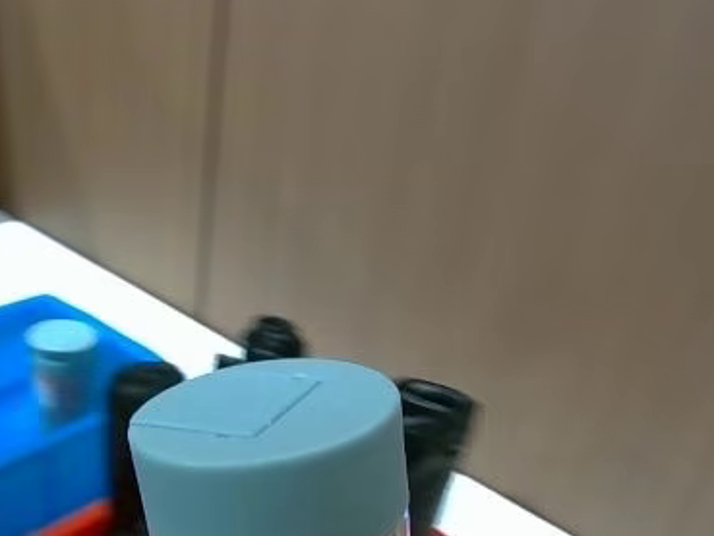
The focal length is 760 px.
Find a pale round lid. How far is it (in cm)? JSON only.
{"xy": [271, 469], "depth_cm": 11.0}
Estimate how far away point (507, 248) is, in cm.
52.4
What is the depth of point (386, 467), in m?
0.12
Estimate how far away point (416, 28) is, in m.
0.52
